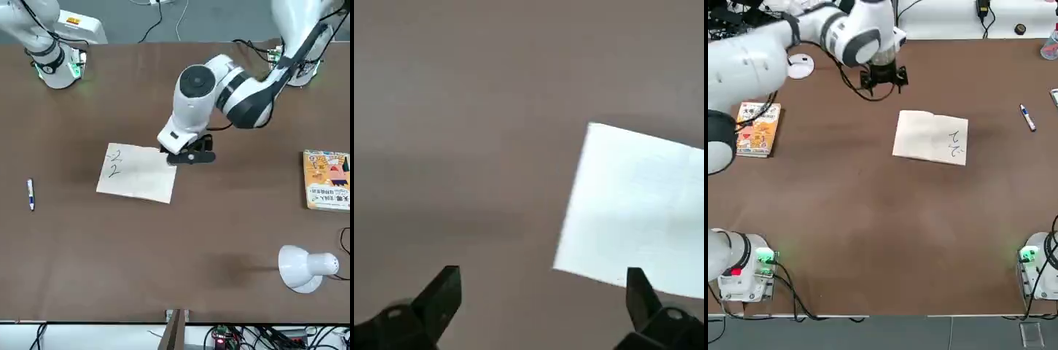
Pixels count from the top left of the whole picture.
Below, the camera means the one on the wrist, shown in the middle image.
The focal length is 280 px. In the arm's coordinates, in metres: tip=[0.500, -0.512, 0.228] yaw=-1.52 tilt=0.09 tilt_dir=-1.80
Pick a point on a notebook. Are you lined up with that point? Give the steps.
Notebook: at (669, 207)
Going straight down, the gripper lands at: (543, 191)
Error right in the picture ≈ 0.171 m
Error up in the picture ≈ -0.023 m
Picture right, in the arm's axes = (cos(yaw), sin(yaw)) = (cos(-1.52), sin(-1.52)) = (0.051, -0.999)
Picture up, in the arm's axes = (-sin(yaw), cos(yaw)) = (0.999, 0.051)
Move = error right * picture right + error up * picture up = 0.171 * (0.051, -0.999) + (-0.023) * (0.999, 0.051) = (-0.014, -0.172) m
Target = tip + move = (0.500, -0.512) + (-0.014, -0.172) = (0.486, -0.684) m
Distance to move = sqrt((-0.014)^2 + (-0.172)^2) = 0.173 m
Lined up (within 0.02 m)? 0.173 >= 0.02, so no
